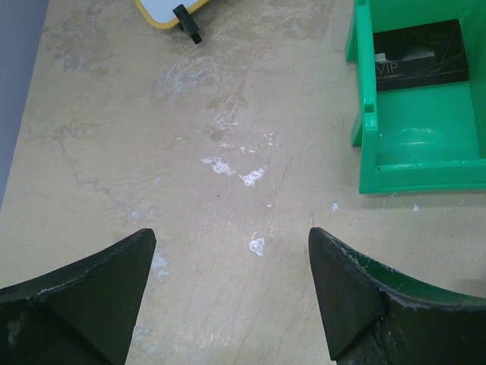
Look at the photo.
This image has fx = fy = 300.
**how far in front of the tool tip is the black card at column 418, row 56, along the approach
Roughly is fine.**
0.20 m.

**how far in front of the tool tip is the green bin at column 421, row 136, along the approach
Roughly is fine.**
0.14 m.

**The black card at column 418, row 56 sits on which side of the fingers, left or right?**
Right.

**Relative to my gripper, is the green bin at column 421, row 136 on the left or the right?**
Right.

